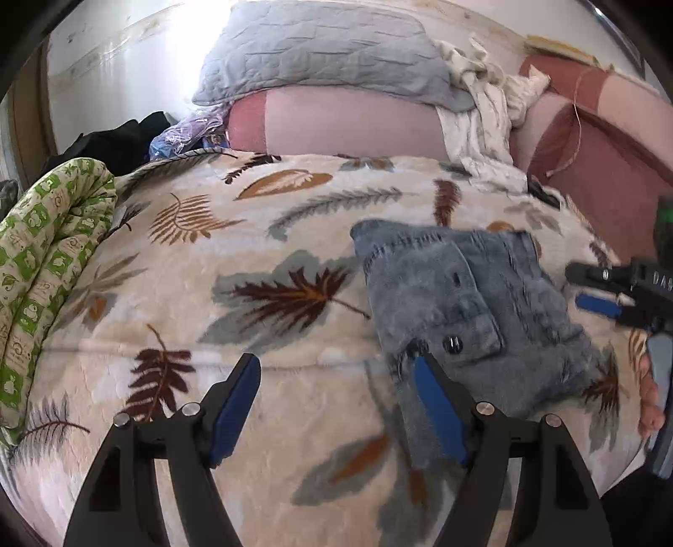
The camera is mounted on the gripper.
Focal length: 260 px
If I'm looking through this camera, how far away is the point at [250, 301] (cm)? 23.6 cm from the camera.
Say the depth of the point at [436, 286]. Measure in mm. It's 180 mm away.
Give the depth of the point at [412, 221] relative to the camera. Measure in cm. 35.0 cm from the camera.
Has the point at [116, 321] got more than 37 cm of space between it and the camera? No.
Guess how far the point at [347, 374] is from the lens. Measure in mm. Around 189 mm.
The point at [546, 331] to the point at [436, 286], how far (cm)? Best guess: 11.0 cm.
